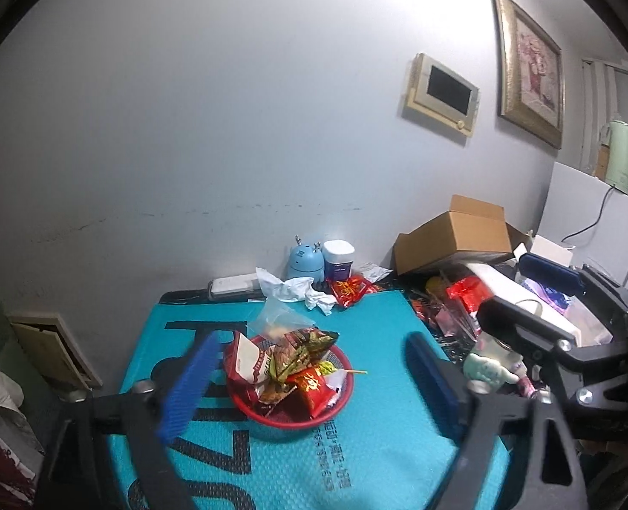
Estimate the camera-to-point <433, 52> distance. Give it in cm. approximately 46.3 centimetres
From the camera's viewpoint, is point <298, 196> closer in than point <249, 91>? nope
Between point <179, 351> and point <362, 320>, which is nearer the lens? point <179, 351>
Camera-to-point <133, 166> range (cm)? approximately 44.1 centimetres
